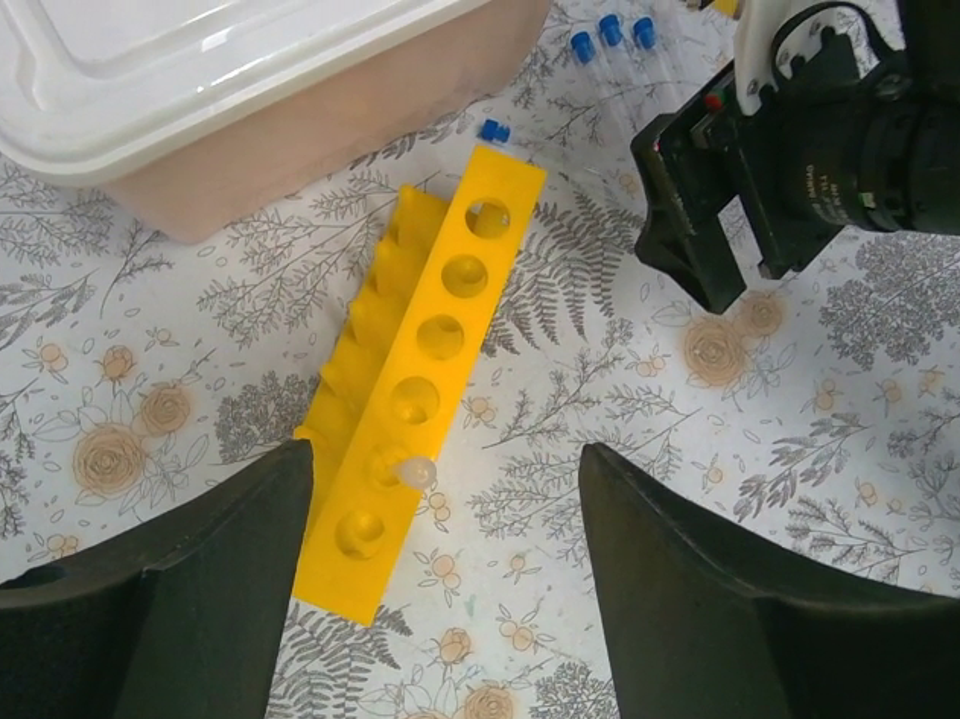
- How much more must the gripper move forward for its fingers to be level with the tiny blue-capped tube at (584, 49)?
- Close to 14.2 inches.
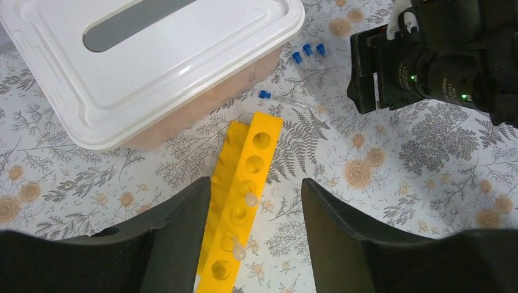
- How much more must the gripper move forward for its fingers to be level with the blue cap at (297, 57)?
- Close to 12.8 inches.
